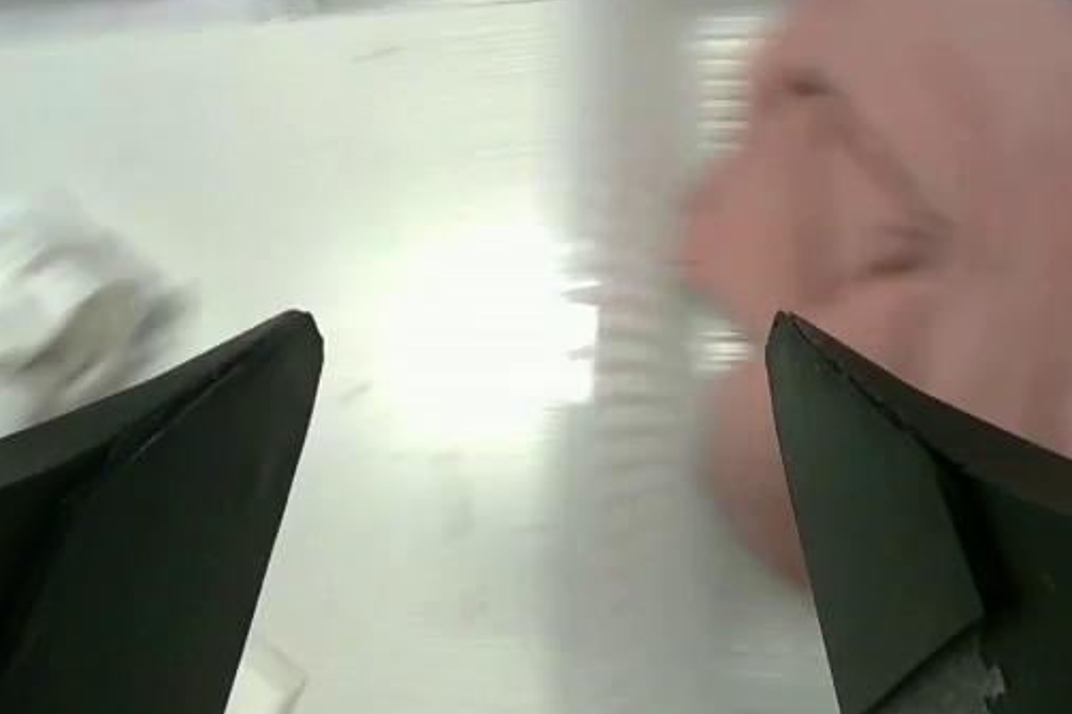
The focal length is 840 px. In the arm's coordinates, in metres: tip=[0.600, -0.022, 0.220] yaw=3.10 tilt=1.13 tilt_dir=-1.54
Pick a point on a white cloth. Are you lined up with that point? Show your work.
White cloth: at (30, 312)
Where the gripper would land if lowered vertically: (613, 383)
Error right in the picture: about -0.282 m
Error up in the picture: about 0.036 m
Picture right, in the arm's axes = (cos(yaw), sin(yaw)) = (cos(3.10), sin(3.10)) = (-0.999, 0.042)
Picture up, in the arm's axes = (-sin(yaw), cos(yaw)) = (-0.042, -0.999)
Move = error right * picture right + error up * picture up = -0.282 * (-0.999, 0.042) + 0.036 * (-0.042, -0.999) = (0.280, -0.048) m
Goal = tip + move = (0.600, -0.022) + (0.280, -0.048) = (0.880, -0.070) m
Distance to move = sqrt(0.280^2 + (-0.048)^2) = 0.284 m
Lined up (within 0.02 m)? 0.284 >= 0.02, so no
